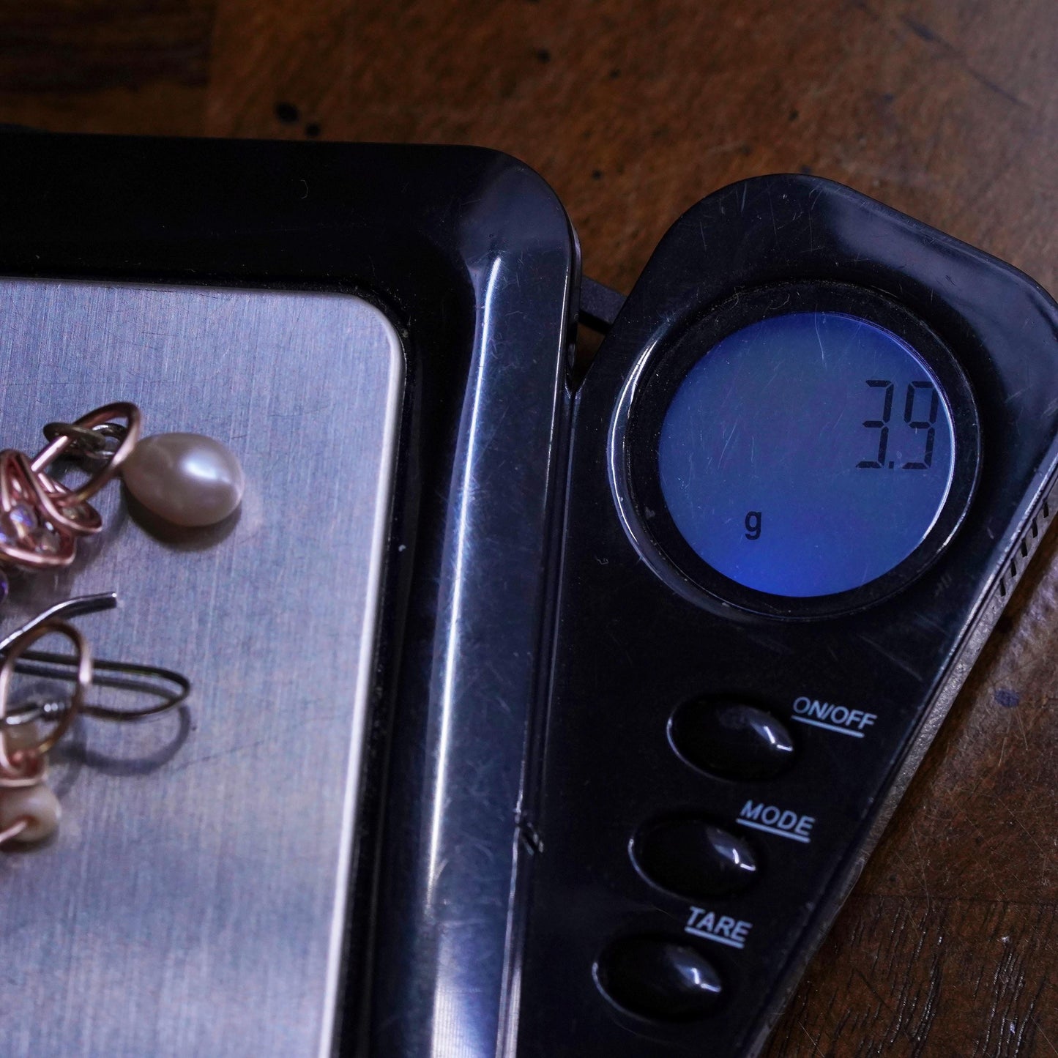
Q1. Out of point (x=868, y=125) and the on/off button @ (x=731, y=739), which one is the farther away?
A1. Point (x=868, y=125)

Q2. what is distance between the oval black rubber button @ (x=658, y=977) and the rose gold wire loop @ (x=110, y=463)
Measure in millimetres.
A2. 51 millimetres

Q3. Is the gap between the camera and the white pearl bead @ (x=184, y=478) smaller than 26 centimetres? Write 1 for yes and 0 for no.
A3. 1

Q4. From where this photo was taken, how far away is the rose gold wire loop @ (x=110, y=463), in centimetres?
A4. 11.7 centimetres

